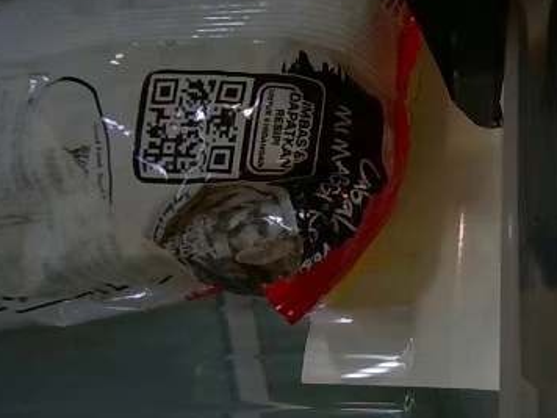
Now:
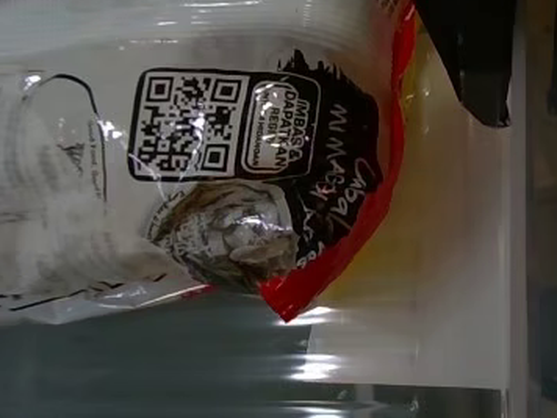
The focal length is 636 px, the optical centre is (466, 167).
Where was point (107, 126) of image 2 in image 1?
moved
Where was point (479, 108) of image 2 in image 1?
on the gripper
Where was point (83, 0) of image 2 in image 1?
moved
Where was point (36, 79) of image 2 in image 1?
moved
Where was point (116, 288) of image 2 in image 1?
moved
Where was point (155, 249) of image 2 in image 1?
moved
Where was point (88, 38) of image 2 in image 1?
moved
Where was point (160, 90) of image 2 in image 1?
moved
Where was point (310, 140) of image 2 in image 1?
moved
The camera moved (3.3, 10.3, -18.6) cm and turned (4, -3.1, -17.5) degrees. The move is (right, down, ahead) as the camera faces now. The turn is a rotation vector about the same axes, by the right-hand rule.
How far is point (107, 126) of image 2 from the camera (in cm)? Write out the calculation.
Same point in image 1: it moved, so can't triangulate
Estimated depth ≈ 10.8 cm
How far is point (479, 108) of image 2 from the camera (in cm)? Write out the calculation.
Same point in image 1: it moves with the camera, so can't triangulate
Estimated depth ≈ 9.5 cm
